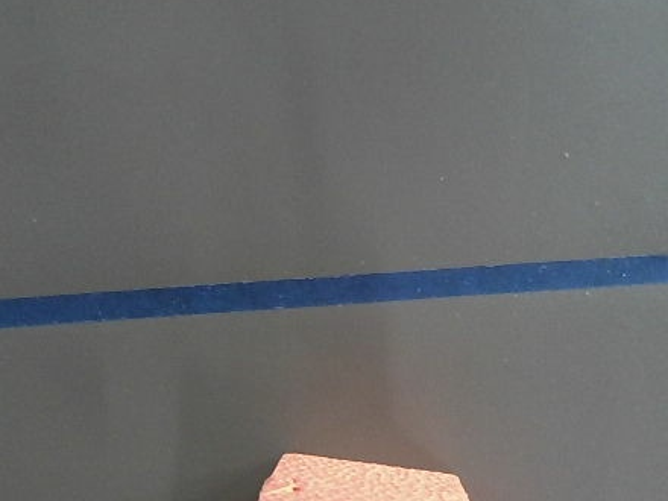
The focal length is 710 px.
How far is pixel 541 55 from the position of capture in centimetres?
24.6

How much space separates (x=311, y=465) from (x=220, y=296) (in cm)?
6.5

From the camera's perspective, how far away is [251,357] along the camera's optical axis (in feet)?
0.793

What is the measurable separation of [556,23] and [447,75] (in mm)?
43

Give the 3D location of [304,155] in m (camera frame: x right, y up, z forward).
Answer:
(-0.010, 0.033, 0.246)

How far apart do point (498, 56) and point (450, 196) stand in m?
0.052

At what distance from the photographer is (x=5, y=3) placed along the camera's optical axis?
254mm

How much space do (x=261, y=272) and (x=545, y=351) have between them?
0.332ft

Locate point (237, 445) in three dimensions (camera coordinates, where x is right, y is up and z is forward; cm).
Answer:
(-3.3, -6.6, 23.9)

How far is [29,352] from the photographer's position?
244 mm

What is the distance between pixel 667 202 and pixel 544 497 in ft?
0.363

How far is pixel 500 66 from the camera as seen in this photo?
0.246 m

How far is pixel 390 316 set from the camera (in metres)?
0.241

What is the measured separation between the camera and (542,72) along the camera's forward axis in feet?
0.806

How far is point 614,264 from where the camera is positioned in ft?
0.785

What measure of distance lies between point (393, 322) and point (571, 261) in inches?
2.56

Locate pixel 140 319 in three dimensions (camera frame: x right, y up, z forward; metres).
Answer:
(-0.066, -0.024, 0.244)

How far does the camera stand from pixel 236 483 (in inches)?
9.39
